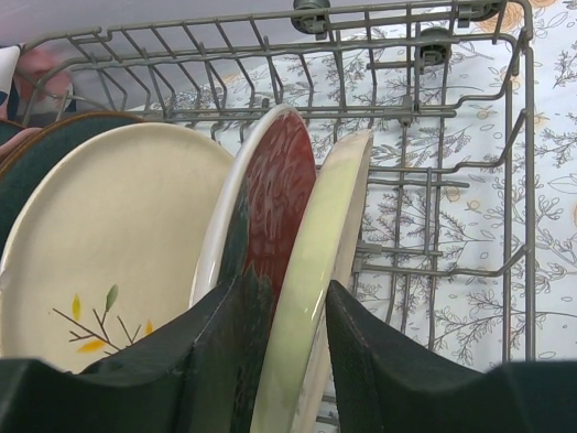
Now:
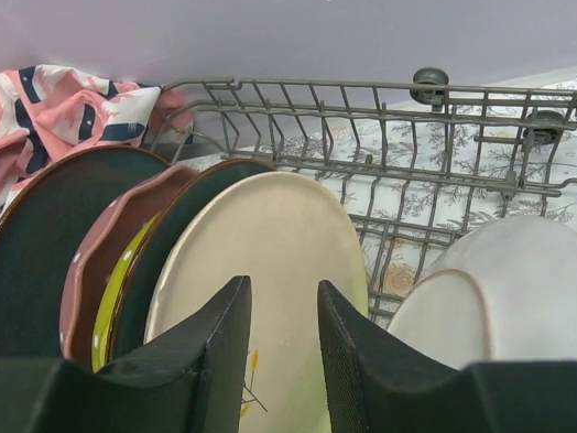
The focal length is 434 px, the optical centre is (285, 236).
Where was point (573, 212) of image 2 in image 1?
[470, 134]
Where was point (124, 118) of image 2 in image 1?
out of view
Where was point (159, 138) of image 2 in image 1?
[32, 107]
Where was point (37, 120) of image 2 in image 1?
out of view
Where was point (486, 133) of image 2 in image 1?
[377, 60]
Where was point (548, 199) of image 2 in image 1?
[446, 122]
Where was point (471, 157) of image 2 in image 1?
[369, 89]
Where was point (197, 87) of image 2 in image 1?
[64, 43]
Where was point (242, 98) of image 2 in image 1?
[117, 51]
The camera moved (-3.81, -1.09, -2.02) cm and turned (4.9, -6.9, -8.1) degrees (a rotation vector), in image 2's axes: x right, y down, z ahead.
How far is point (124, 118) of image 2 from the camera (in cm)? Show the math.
Match in image 1: out of view, so can't triangulate
Depth by eye ≈ 39.6 cm
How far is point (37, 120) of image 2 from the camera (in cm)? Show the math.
Match in image 1: out of view, so can't triangulate
Depth by eye ≈ 41.3 cm
